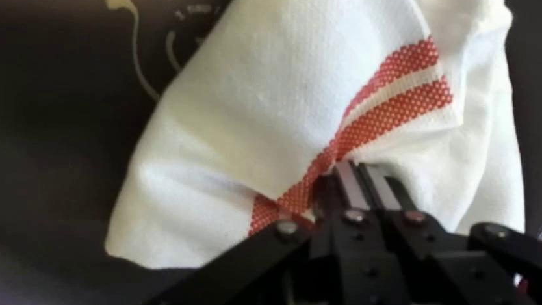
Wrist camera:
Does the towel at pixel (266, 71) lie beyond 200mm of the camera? no
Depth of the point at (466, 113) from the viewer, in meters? 0.162m
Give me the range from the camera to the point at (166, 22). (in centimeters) 17.1cm
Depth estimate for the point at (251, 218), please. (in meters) 0.166m
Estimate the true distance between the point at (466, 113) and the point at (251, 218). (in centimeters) 8.1cm
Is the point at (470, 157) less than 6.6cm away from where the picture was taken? no
